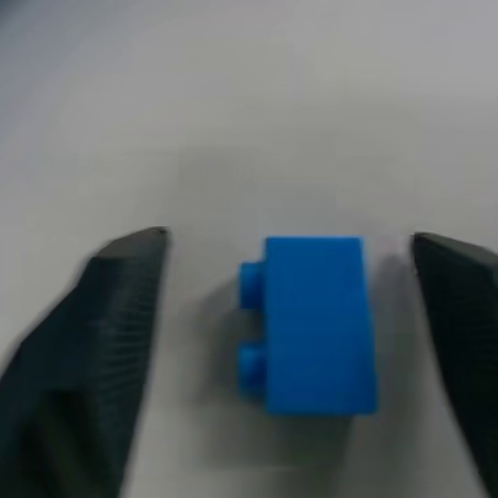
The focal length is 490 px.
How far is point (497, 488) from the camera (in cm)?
7.0
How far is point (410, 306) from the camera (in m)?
0.102
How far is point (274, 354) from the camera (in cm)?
8.2
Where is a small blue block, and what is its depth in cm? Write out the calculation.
Position in the image: (312, 365)
Edge pixels: (308, 237), (308, 413)
Size in pixels = 413 - 237 = 176 px
Real size: about 3.1 cm
Depth = focal length * real size / size in pixels = 490 * 3.1 / 176 = 8.6 cm
